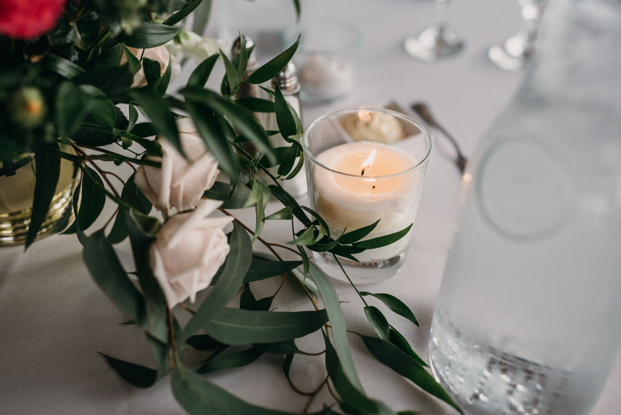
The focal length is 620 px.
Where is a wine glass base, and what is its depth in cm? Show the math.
Pixel: (434, 44)
Endpoints: (405, 47), (463, 41)
Span in the image = sqrt((463 - 405)^2 + (47 - 41)^2) = 58 px
Physical span ≈ 6.2 cm
Distance = focal length * physical span / span in the image = 620 * 6.2 / 58 = 66.3 cm
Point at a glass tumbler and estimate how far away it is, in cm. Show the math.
Pixel: (366, 186)
Endpoints: (364, 283), (366, 107)
Span in the image = sqrt((366 - 364)^2 + (283 - 107)^2) = 176 px
Physical span ≈ 11.2 cm
Distance = focal length * physical span / span in the image = 620 * 11.2 / 176 = 39.5 cm
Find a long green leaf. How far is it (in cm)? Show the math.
Pixel: (336, 323)
Endpoints: (313, 263), (360, 391)
Span in the image = sqrt((360 - 313)^2 + (391 - 263)^2) = 136 px
Physical span ≈ 7.1 cm
Distance = focal length * physical span / span in the image = 620 * 7.1 / 136 = 32.4 cm
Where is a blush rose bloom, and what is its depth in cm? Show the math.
Pixel: (188, 251)
Endpoints: (166, 301), (215, 200)
Span in the image = sqrt((215 - 166)^2 + (301 - 200)^2) = 112 px
Physical span ≈ 5.0 cm
Distance = focal length * physical span / span in the image = 620 * 5.0 / 112 = 27.7 cm
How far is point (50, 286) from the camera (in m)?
0.396
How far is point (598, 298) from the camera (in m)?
0.284
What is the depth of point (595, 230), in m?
0.273
